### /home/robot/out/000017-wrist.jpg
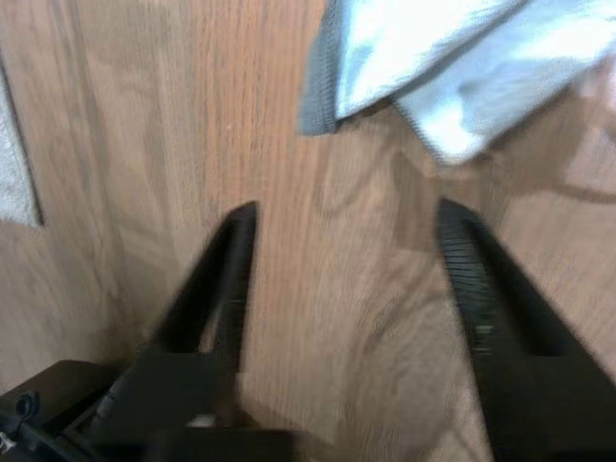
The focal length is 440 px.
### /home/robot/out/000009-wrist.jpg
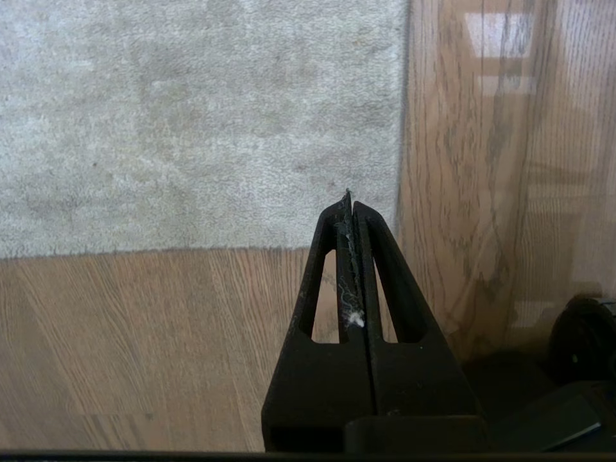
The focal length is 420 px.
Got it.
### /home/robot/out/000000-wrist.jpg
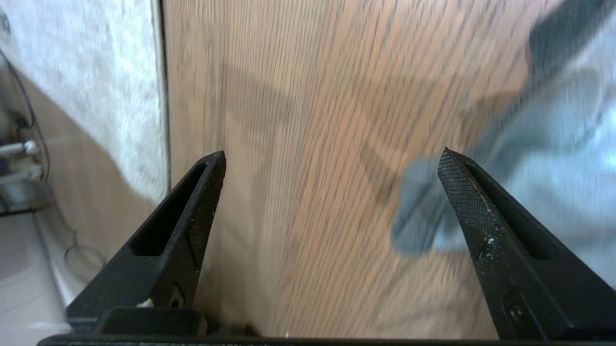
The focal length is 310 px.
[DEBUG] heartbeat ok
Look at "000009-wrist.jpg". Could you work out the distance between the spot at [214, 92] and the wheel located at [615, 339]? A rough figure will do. Approximately 493 mm
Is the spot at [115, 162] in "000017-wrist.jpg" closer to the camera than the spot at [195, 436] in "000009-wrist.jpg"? Yes
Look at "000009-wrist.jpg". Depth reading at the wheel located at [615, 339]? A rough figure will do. Approximately 427 mm
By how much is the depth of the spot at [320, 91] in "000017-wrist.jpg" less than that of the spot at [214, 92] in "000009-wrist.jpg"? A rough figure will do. 188 mm
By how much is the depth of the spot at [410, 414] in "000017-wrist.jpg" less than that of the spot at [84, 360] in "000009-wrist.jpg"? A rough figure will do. 197 mm
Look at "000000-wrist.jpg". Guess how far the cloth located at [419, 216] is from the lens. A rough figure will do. Approximately 254 mm
